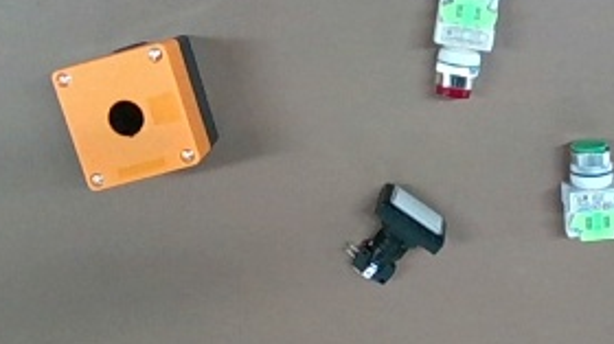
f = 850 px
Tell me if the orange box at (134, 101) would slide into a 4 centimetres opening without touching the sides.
nope
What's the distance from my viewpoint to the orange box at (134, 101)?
Around 50.8 centimetres.
